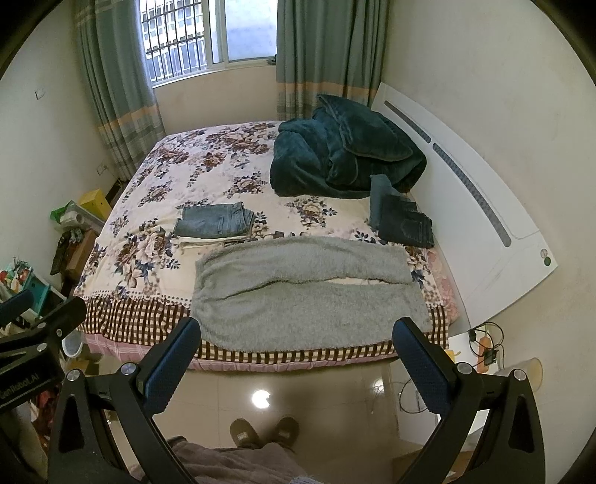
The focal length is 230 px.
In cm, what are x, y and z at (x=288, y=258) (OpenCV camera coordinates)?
(-3.1, 2.7, 86.6)

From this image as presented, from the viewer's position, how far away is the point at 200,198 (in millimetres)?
1092

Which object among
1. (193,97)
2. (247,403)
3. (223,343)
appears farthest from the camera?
(193,97)

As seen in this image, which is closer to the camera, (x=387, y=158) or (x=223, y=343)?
(x=223, y=343)

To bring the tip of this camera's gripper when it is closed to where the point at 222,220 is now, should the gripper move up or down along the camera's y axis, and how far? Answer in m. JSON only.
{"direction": "up", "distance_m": 0.171}

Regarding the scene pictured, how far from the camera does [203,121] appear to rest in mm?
1770

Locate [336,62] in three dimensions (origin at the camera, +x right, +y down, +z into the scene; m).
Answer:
(0.324, -1.544, 1.343)

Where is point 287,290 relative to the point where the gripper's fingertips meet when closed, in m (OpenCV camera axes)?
(-0.034, 0.101, 0.661)

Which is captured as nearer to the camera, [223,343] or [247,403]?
[223,343]

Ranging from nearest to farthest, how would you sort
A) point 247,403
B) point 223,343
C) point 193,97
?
point 223,343 → point 247,403 → point 193,97

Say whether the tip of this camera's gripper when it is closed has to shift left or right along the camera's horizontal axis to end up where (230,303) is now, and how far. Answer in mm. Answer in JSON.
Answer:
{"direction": "left", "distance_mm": 228}

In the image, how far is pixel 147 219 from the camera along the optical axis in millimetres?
1006

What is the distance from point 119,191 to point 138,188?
1264mm

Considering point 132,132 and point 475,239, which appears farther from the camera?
point 132,132

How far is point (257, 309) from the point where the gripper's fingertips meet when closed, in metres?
0.64

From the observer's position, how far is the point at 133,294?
75.2 centimetres

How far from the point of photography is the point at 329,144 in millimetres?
1060

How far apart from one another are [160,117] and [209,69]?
2.172 feet

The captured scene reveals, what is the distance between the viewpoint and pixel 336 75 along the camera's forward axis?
144.3 cm

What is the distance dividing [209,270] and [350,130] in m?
0.93

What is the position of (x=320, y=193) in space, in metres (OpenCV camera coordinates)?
(0.119, -0.292, 1.108)

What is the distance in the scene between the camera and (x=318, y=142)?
1.09 meters

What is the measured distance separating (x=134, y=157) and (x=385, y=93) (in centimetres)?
246.6

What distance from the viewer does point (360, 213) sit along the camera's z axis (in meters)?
1.07

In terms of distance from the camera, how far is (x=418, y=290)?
792 millimetres

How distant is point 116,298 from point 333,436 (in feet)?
3.89

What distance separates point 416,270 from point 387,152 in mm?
605
